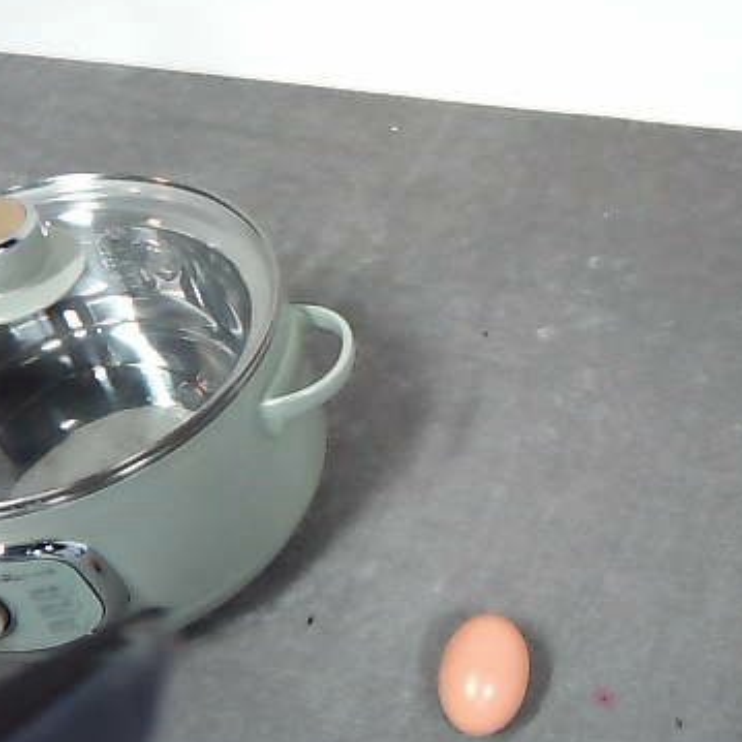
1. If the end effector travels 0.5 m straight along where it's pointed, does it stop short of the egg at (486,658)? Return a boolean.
false
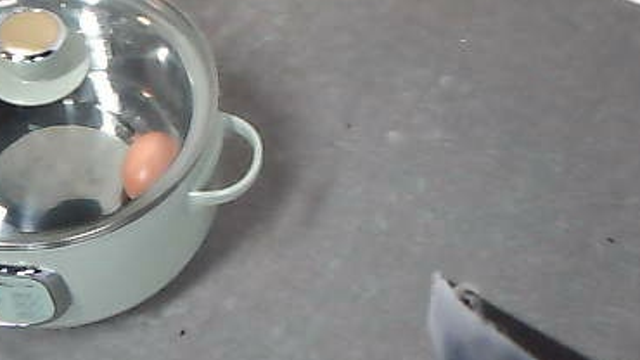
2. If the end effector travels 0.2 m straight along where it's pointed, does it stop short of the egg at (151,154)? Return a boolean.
true
